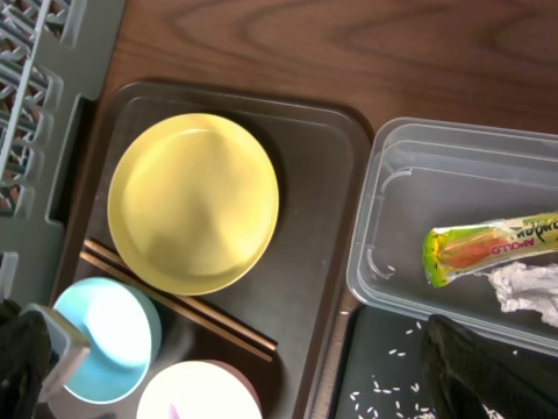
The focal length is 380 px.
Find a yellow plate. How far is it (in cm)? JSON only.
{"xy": [193, 203], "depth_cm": 40.2}
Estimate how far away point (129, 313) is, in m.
0.407
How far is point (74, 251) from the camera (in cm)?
43.6
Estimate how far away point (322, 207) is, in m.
0.368
